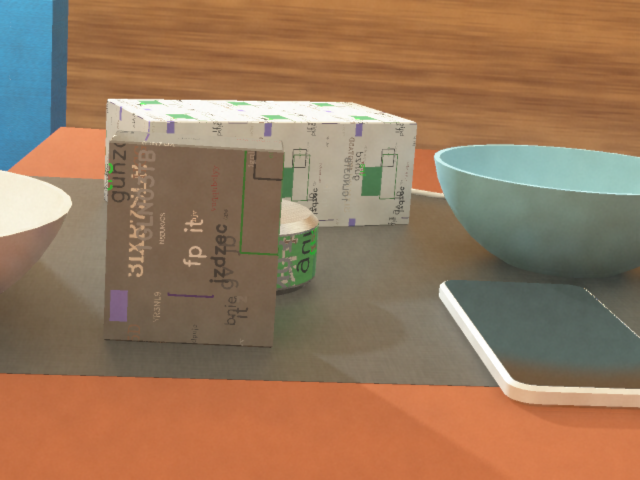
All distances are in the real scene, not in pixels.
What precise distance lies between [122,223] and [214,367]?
69mm

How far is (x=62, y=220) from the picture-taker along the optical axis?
507 millimetres

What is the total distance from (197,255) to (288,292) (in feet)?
0.334

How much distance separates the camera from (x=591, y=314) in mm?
567

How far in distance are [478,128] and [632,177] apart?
0.447 meters

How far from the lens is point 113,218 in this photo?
0.497m

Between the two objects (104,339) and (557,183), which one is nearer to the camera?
(104,339)

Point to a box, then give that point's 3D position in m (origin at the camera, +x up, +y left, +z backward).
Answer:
(192, 239), at (0.000, 0.052, -0.501)

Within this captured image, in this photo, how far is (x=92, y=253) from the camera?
0.648m

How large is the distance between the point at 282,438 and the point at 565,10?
82.5cm

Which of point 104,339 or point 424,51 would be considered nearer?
point 104,339

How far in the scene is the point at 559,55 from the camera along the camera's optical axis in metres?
1.167

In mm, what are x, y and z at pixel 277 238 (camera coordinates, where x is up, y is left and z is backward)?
(1, 17, -503)

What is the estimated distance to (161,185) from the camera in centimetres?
49.6

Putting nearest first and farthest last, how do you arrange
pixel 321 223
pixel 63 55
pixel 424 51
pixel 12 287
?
1. pixel 12 287
2. pixel 321 223
3. pixel 424 51
4. pixel 63 55

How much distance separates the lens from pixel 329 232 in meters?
0.734

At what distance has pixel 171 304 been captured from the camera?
507 mm

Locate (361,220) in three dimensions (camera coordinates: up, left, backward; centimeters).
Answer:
(1.2, -2.5, -75.5)
